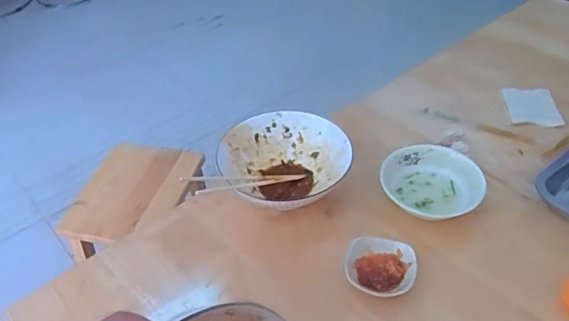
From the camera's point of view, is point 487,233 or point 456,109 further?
point 456,109

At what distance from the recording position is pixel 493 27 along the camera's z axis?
1.213 metres

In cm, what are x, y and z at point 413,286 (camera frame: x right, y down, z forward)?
(16.8, 16.4, 68.9)

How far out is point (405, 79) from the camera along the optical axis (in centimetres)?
106.8

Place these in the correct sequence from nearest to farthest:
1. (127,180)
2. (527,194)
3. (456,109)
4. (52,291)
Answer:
(52,291) → (527,194) → (456,109) → (127,180)

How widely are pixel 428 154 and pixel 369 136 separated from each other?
0.120m

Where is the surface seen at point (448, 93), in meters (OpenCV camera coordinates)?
(0.314, -0.128, 1.015)

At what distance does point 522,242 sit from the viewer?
740mm

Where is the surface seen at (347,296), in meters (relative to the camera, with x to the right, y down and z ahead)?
(0.081, 0.176, 0.685)

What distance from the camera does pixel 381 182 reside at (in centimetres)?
81.4

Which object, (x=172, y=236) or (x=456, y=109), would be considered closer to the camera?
(x=172, y=236)

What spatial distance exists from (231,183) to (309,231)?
0.134 meters

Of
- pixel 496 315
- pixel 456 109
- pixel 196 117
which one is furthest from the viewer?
pixel 196 117

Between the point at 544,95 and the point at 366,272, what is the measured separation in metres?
0.561

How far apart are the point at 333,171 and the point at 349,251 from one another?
13.9cm

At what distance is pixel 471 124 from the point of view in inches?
37.53

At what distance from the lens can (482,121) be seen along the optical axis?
95.9cm

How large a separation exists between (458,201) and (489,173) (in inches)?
5.06

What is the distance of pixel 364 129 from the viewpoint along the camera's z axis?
93.8cm

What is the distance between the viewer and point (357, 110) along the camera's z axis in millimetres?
975

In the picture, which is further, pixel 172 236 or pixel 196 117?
pixel 196 117

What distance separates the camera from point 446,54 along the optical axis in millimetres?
1124

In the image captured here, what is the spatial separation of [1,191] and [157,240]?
1487mm
